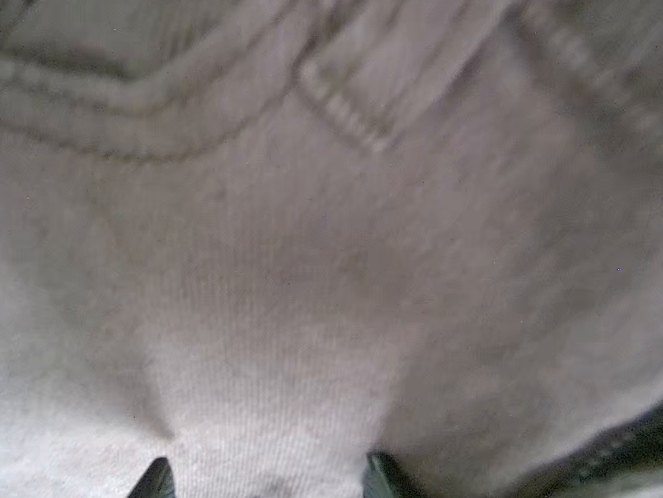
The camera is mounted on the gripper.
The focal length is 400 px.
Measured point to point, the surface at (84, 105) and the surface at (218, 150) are 23 millimetres apart.
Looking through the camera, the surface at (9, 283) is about 77 millimetres away.
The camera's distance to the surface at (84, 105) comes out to 59 millimetres.
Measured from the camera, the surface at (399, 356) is 78 millimetres away.
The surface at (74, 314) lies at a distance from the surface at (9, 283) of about 16 millimetres.
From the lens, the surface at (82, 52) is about 55 millimetres away.
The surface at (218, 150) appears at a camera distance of 61 millimetres.
